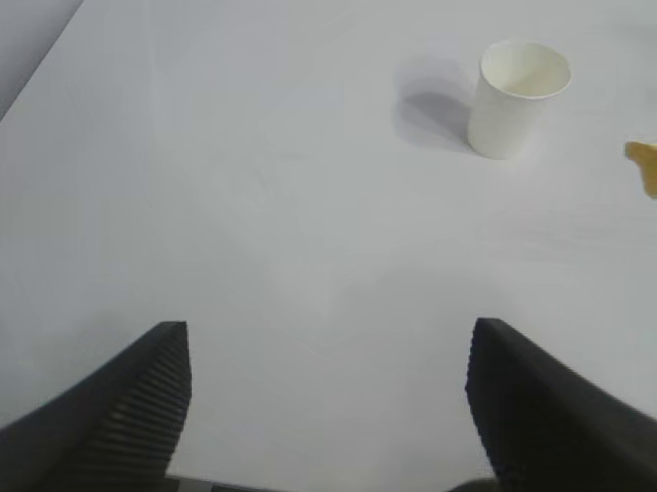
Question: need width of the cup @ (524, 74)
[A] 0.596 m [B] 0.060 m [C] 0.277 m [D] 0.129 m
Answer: [B]

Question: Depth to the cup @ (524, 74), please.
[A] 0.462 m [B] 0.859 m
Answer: [A]

